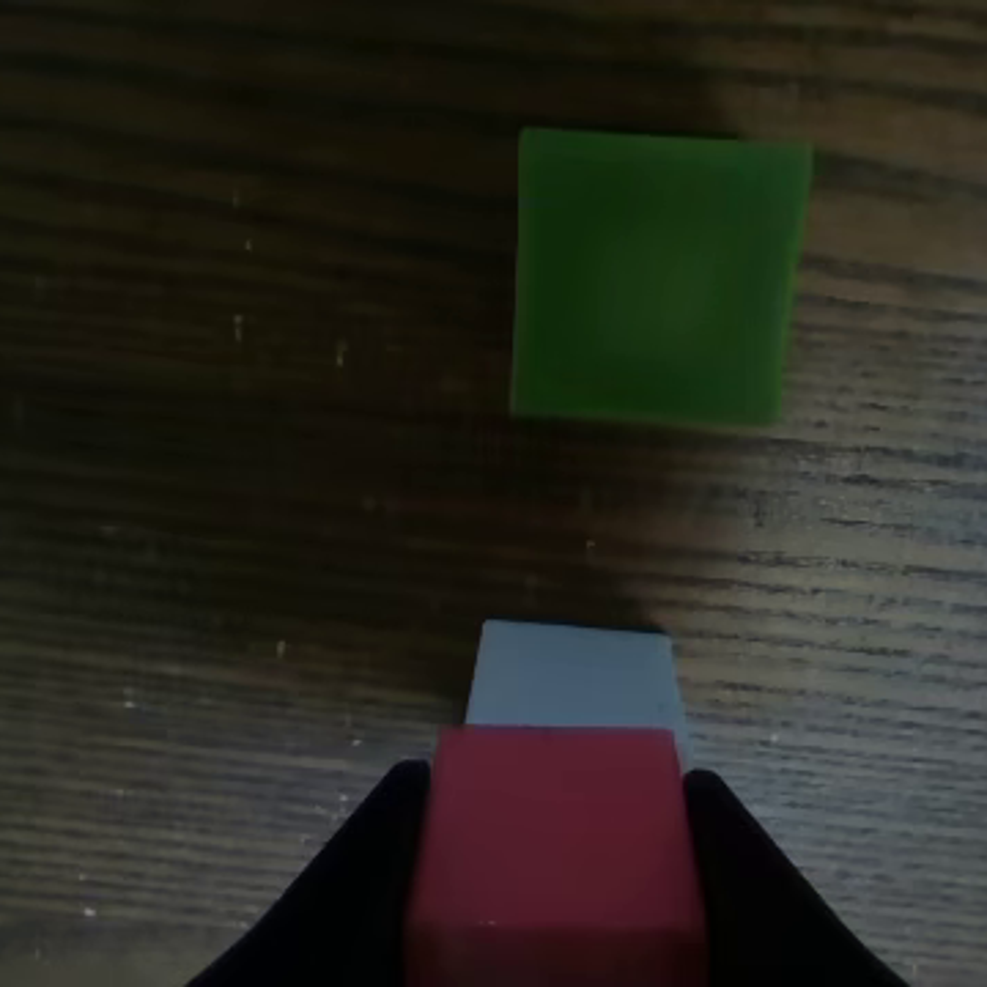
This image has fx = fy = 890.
Suppose a laser rangefinder on the camera measures both. Which reflection returns sooner, the pale grey block @ (566, 675) or the red cube @ (552, 895)?
the red cube
Would a student be correct in claiming the camera is closer to the pale grey block @ (566, 675) than to the red cube @ (552, 895)?
no
If this picture were rotated 90 degrees counterclockwise, which of the red cube @ (552, 895) or the green cube @ (662, 217) would be further left?
the green cube
